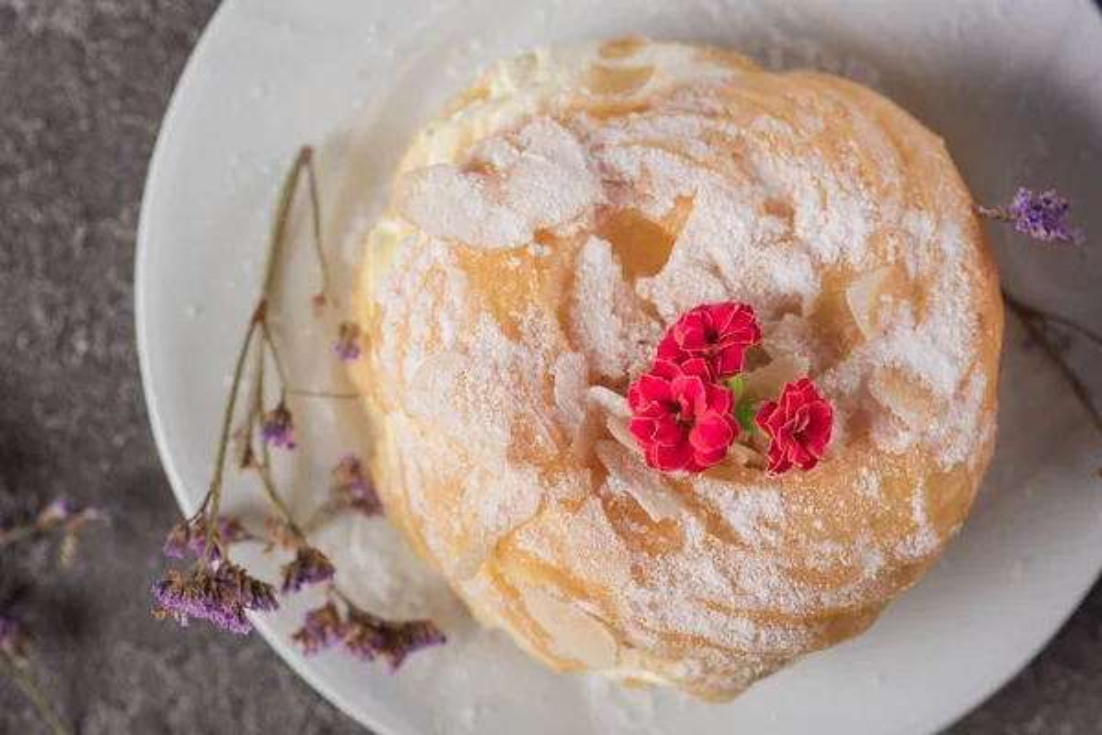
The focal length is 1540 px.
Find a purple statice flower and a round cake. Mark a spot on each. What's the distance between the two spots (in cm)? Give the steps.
Purple statice flower: pixel (213, 596), depth ~ 25.2 cm
Round cake: pixel (590, 315), depth ~ 24.0 cm
Gap in the image plane ~ 7.6 cm
Depth gap = 25.2 - 24.0 = 1.2 cm
Distance = sqrt(gap in the image plane**2 + depth gap**2) = sqrt(7.6**2 + 1.2**2) = 7.7 cm
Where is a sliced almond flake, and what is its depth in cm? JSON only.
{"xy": [460, 208], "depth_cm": 24.0}
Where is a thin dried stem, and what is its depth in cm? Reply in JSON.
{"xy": [252, 329], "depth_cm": 27.9}
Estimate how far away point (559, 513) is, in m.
0.237
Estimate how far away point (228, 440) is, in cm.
28.2
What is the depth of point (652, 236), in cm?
24.5
